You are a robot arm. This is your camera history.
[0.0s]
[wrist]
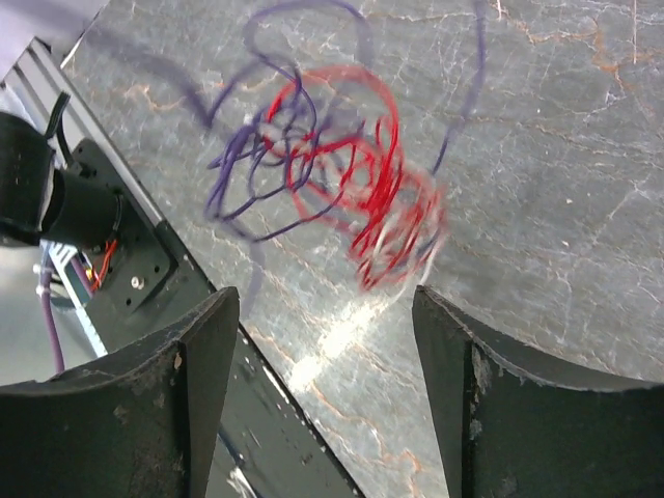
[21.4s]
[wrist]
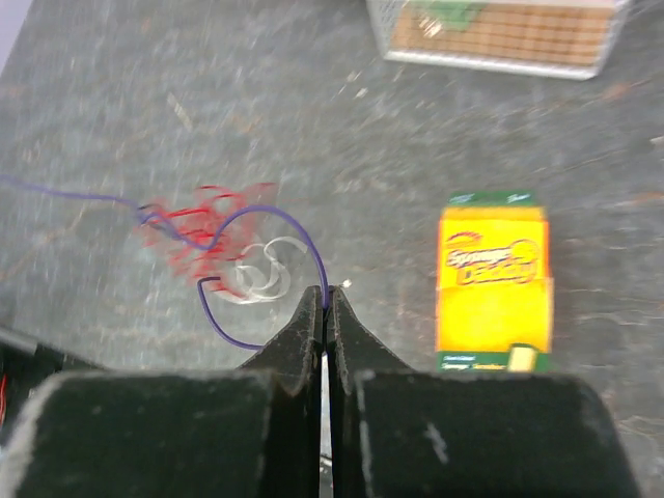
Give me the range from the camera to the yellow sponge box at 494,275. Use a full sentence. The yellow sponge box at 494,275 lies at roughly 0.280 m from the camera.
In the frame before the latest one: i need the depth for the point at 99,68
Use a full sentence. The depth of the point at 99,68 is 0.450 m.
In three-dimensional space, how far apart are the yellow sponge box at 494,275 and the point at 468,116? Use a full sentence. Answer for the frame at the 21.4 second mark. The yellow sponge box at 494,275 and the point at 468,116 sit about 0.179 m from each other.
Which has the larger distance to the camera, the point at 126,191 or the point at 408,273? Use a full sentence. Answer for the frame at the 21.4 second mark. Looking at the point at 126,191 and the point at 408,273, the one further back is the point at 126,191.
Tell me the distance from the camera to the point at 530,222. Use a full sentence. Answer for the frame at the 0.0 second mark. From where the picture was taken, the point at 530,222 is about 0.247 m away.
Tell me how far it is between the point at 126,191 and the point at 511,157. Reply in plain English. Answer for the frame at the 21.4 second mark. Straight-line distance, the point at 126,191 to the point at 511,157: 0.430 m.
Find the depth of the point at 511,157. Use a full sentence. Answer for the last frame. Measured from the camera, the point at 511,157 is 0.363 m away.
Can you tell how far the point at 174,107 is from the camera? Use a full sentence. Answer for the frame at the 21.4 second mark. The distance from the camera to the point at 174,107 is 0.501 m.
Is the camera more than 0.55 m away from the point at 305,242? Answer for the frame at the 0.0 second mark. no
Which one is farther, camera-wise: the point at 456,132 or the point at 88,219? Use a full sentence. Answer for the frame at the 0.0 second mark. When the point at 456,132 and the point at 88,219 are compared by camera distance, the farther is the point at 88,219.
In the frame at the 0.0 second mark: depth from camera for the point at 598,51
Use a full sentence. The point at 598,51 lies at roughly 0.250 m from the camera.
